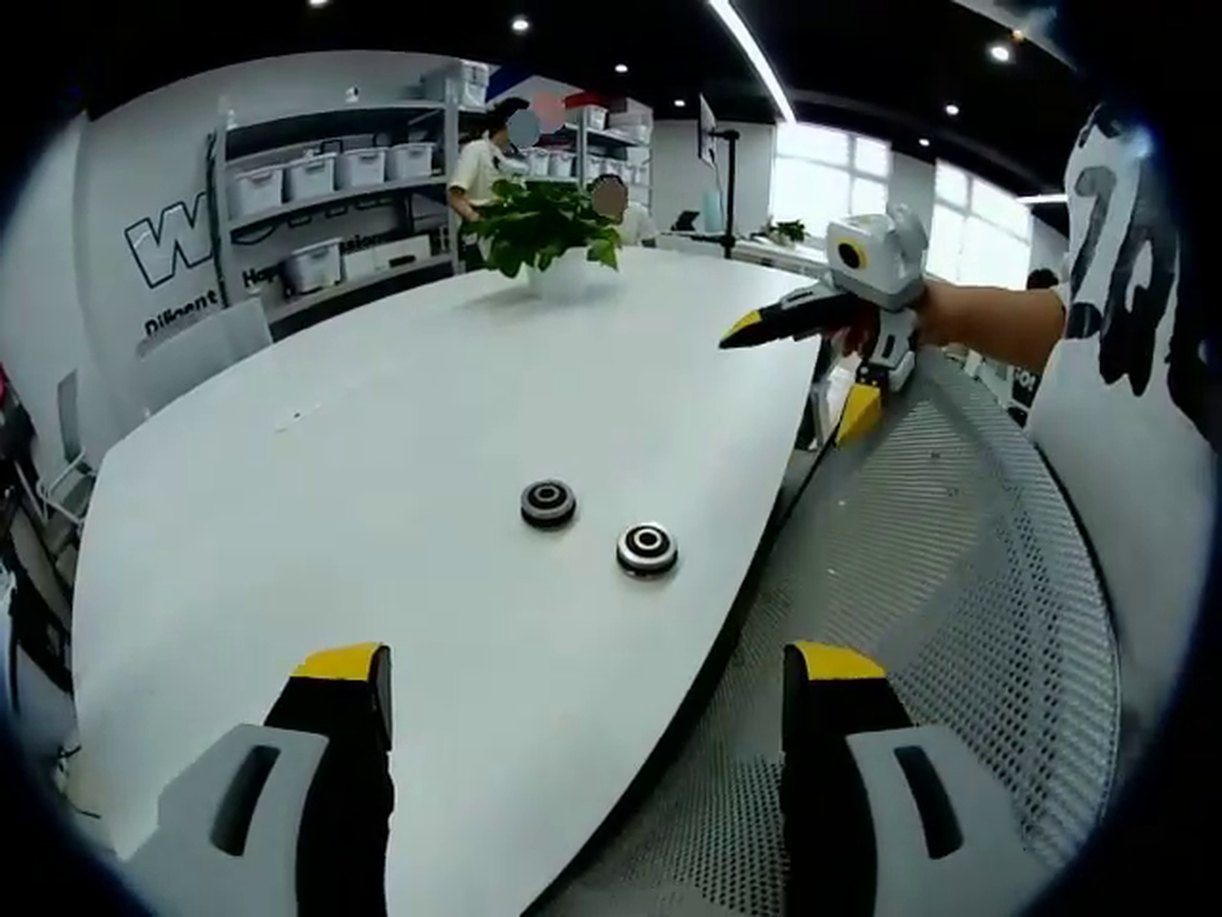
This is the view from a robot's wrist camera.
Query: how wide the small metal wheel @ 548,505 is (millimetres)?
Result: Best guess: 42 mm.
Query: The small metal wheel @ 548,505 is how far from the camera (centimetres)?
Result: Looks like 30.6 cm.
